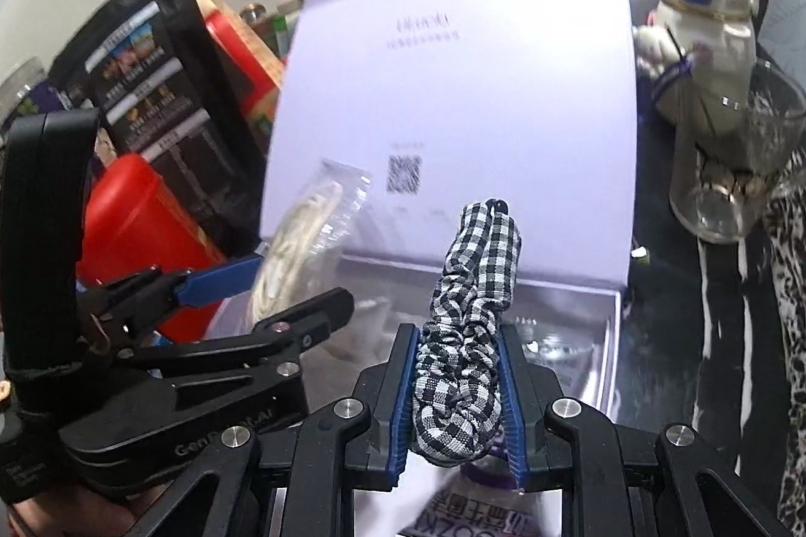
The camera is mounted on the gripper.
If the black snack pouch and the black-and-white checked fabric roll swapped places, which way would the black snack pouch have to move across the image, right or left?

right

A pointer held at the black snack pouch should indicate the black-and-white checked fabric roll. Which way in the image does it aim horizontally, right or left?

right

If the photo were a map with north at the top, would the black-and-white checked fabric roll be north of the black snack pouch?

no

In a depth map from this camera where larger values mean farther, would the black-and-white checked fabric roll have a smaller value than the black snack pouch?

yes

